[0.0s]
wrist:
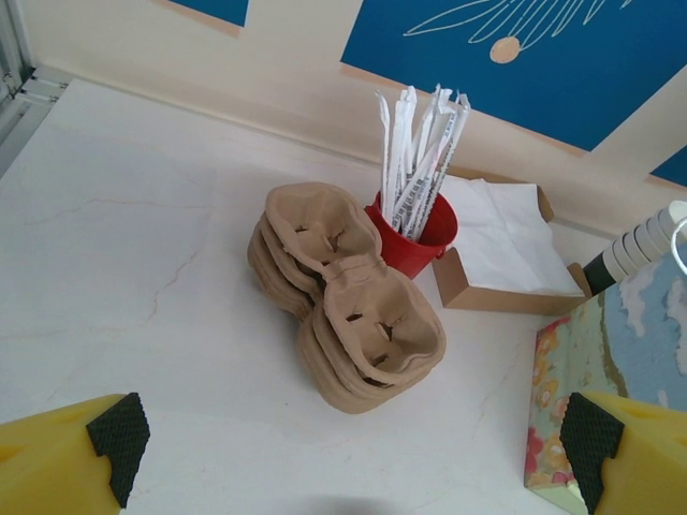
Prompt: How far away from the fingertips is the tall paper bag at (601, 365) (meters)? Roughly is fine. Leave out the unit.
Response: 0.42

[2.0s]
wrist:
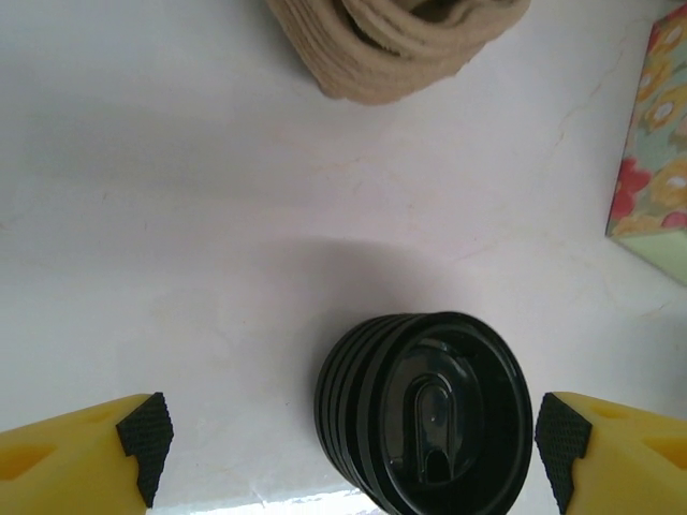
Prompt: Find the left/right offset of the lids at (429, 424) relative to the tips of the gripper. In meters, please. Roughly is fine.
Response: right: 0.04

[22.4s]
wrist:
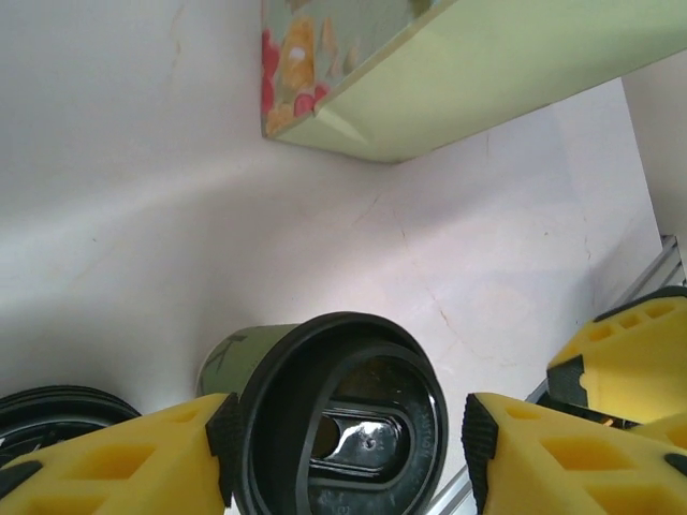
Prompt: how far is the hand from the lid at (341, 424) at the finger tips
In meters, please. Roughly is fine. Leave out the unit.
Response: 0.05

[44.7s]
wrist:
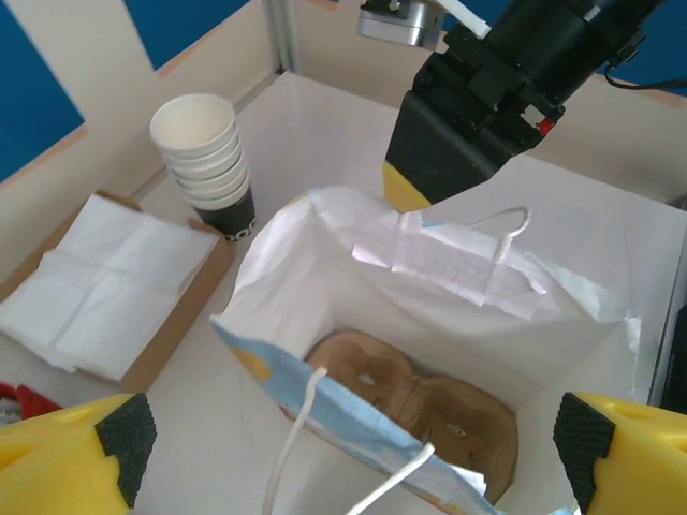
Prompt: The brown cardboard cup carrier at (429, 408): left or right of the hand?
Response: right

